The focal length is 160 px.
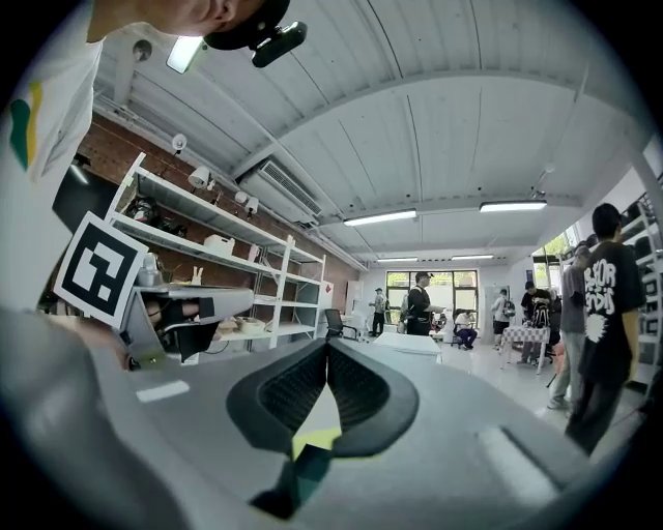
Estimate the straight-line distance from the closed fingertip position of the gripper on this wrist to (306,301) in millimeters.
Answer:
2897

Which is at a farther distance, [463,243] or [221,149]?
[463,243]

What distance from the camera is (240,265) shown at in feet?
5.907

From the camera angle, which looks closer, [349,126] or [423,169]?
[349,126]

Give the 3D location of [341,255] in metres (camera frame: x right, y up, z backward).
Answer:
(0.409, 0.219, -4.399)

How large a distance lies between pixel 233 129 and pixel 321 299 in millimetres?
2889

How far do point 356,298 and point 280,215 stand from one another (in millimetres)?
3334

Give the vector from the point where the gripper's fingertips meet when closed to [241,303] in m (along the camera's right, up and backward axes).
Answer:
(-0.078, 0.012, -0.038)

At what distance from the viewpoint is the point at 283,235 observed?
2.885 meters

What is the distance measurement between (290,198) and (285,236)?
0.855 meters

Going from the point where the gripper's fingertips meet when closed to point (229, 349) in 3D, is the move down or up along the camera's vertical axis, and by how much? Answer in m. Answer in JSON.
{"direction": "down", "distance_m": 1.138}

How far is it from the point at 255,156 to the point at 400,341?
259.2 centimetres

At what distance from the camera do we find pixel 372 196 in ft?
7.820

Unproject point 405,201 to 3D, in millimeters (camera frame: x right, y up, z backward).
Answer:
(1297, 1016, -2337)

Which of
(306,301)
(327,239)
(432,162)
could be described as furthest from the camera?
(327,239)

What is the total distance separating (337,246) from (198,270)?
2.859 metres

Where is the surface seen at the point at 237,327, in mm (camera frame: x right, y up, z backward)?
(-1010, -737, -1577)

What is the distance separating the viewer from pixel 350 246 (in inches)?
185.28

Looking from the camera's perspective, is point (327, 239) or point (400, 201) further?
point (327, 239)

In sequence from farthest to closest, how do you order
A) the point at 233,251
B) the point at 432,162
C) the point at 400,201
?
1. the point at 400,201
2. the point at 233,251
3. the point at 432,162

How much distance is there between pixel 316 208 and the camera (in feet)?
8.273

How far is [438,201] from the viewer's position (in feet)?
6.932

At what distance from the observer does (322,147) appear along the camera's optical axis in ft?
5.312

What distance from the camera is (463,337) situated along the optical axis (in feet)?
10.604

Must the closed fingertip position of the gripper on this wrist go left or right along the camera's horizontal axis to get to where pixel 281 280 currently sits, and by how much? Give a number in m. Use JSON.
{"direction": "left", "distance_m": 0.591}

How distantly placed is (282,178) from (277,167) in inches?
7.12

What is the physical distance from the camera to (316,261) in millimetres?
2829
